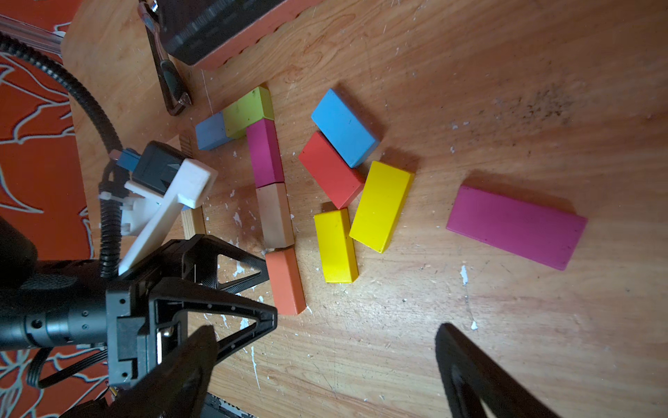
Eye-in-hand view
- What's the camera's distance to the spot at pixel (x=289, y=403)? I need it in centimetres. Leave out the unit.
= 26.8
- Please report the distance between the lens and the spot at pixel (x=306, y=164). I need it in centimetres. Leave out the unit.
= 21.1
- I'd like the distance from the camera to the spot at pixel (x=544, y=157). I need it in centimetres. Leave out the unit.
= 13.8
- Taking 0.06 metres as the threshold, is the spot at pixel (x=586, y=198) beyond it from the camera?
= Yes.
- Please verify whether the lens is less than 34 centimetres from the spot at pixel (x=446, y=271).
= Yes.
